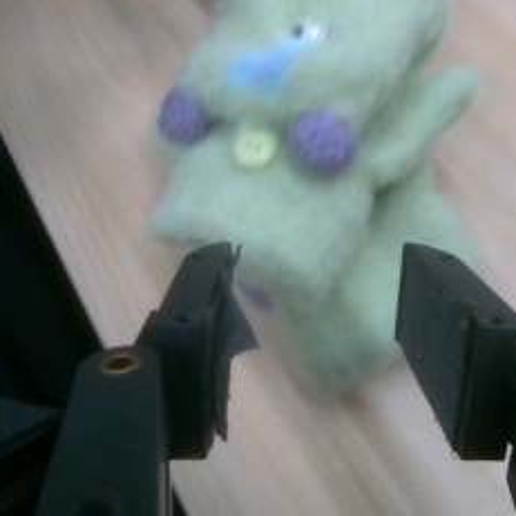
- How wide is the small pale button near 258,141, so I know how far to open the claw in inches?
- 0.4 inches
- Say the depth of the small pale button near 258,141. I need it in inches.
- 5.0 inches
